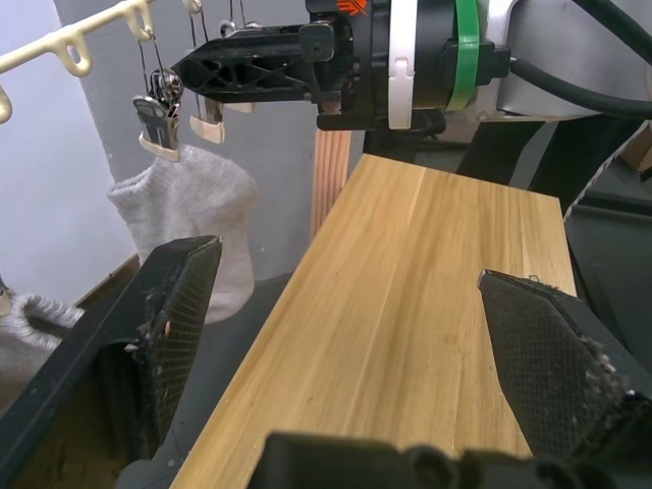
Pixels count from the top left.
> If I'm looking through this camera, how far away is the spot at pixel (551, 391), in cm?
The camera is 7.4 cm from the spot at pixel (551, 391).
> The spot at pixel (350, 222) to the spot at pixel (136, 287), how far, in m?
I'd say 0.449 m.
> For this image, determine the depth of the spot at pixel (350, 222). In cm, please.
Estimated at 51.2 cm.
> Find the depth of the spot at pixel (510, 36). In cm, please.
16.1 cm, roughly.
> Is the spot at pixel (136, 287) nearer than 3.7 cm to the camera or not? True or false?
false
